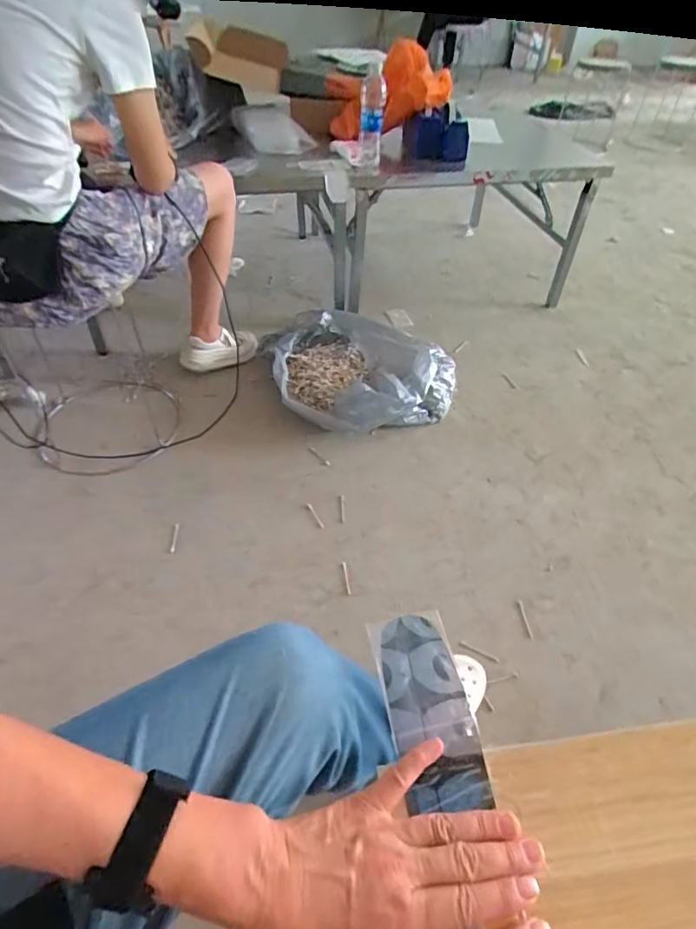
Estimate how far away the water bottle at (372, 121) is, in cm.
133.2
